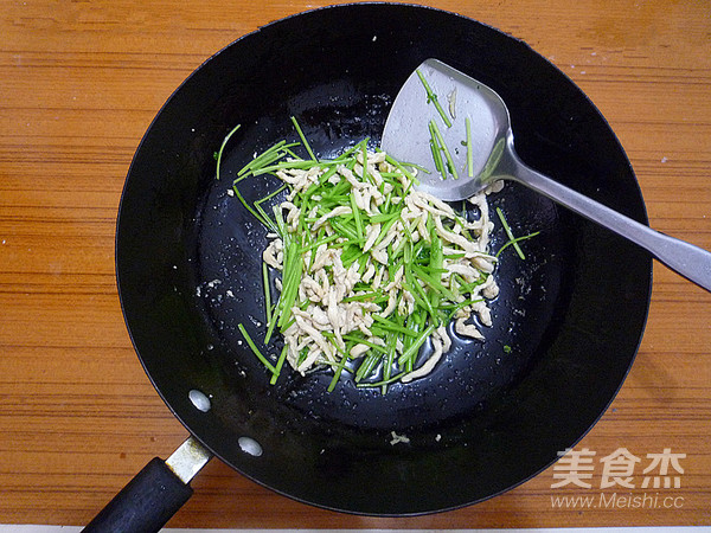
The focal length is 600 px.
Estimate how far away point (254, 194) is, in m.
0.414
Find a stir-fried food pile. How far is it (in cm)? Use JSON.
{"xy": [367, 267], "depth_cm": 40.4}
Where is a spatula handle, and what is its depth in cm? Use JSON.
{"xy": [625, 226], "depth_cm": 32.2}
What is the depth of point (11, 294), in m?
0.404
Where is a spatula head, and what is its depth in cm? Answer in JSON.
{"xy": [454, 136], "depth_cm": 40.5}
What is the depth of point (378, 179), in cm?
40.8
